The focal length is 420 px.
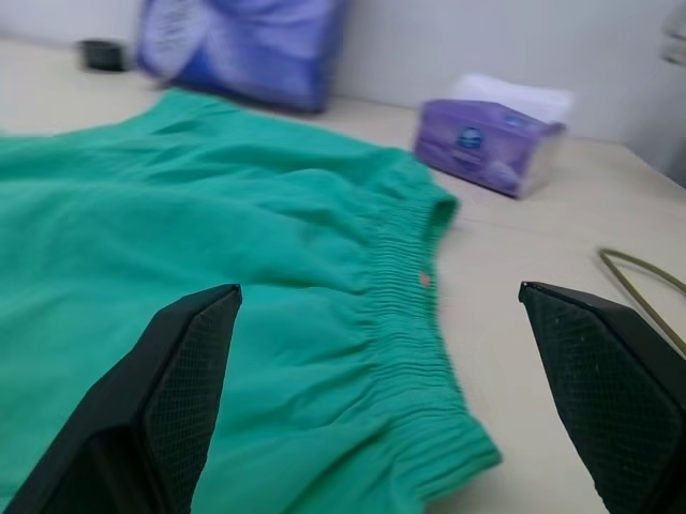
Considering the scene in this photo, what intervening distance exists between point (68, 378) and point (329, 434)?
0.092 meters

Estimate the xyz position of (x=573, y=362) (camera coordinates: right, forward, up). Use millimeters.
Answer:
(46, 82, -21)

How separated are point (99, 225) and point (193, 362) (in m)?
0.172

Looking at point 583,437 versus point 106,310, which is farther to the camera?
point 106,310

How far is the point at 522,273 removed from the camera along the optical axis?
0.269 metres

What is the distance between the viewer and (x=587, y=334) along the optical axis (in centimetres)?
7.8

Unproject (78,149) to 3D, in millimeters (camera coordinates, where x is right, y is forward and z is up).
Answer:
(-176, 284, 73)

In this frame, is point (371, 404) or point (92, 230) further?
point (92, 230)

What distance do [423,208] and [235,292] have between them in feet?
0.646

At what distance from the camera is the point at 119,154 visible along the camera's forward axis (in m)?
0.294

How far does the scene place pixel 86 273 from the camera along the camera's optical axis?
0.195 m

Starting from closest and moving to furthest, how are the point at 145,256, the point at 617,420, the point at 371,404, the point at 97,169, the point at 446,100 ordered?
the point at 617,420 → the point at 371,404 → the point at 145,256 → the point at 97,169 → the point at 446,100

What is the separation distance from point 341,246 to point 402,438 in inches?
4.43

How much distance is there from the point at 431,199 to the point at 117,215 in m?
0.187

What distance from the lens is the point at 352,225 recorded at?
241mm

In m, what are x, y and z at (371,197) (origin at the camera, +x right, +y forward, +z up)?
(0.023, 0.286, 0.040)

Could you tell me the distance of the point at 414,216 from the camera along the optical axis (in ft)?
0.888

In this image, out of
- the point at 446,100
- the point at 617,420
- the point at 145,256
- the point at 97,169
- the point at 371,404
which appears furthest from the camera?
the point at 446,100

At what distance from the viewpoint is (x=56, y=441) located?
0.056 metres

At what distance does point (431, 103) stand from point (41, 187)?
314 millimetres

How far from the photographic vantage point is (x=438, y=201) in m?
0.282

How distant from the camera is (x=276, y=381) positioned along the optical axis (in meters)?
0.154

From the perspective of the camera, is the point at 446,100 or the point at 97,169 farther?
the point at 446,100
